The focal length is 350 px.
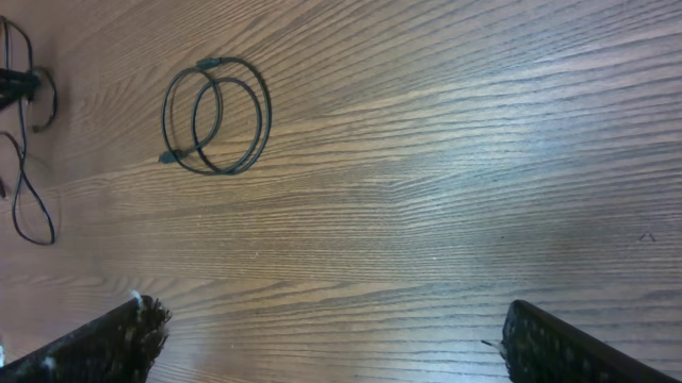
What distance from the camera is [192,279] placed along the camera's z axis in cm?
44.1

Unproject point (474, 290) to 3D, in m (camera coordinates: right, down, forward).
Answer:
(0.110, 0.081, 0.276)

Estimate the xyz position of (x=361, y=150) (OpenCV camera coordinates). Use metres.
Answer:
(0.022, -0.036, 0.316)

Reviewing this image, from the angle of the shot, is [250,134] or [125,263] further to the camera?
[125,263]

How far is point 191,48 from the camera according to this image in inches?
16.43

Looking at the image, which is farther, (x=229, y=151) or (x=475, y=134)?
(x=229, y=151)

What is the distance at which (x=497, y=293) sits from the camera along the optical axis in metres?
0.268

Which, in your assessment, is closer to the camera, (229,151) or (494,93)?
(494,93)

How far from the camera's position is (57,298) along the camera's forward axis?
62.5cm

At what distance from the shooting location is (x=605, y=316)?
235 mm

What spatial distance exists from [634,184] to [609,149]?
0.090ft

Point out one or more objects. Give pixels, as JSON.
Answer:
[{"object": "coiled cable", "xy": [216, 115]}]

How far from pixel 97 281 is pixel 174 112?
32.7 cm

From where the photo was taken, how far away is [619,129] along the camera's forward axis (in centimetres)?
22.6

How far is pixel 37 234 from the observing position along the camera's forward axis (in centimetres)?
64.8

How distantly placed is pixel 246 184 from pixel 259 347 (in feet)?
0.611

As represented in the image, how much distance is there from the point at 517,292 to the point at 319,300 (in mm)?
182

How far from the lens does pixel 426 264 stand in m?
0.294
